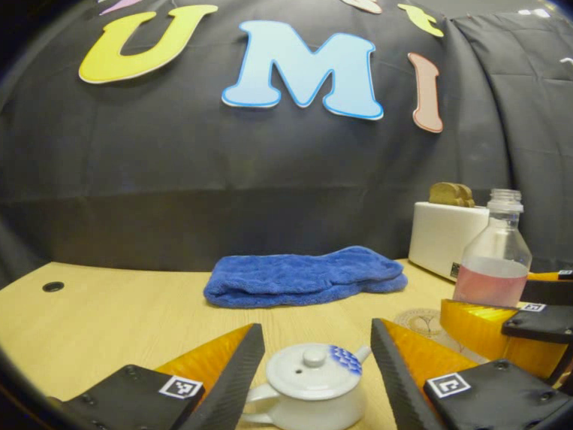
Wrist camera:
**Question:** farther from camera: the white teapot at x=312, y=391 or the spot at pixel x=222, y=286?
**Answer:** spot at pixel x=222, y=286

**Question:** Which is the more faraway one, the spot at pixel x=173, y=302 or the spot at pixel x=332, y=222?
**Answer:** spot at pixel x=332, y=222

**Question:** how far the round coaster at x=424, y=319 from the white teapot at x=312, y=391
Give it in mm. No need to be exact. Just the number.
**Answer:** 239

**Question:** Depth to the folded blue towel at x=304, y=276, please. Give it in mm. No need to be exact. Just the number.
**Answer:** 400

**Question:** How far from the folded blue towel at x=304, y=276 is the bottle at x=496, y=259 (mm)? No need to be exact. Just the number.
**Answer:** 316

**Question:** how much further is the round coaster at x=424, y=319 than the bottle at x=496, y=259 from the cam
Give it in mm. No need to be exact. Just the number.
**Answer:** 144

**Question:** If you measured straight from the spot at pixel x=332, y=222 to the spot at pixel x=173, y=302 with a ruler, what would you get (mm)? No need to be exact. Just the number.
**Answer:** 379

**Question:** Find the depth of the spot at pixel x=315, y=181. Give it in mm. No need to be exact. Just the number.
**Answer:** 514

